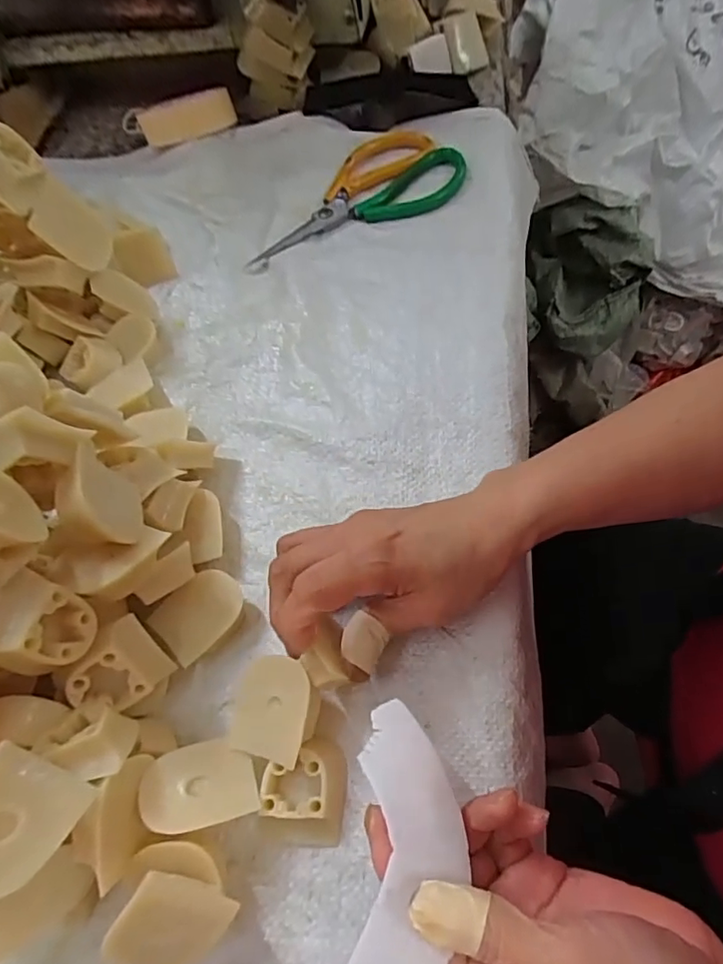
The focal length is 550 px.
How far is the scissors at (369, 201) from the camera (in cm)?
44.8
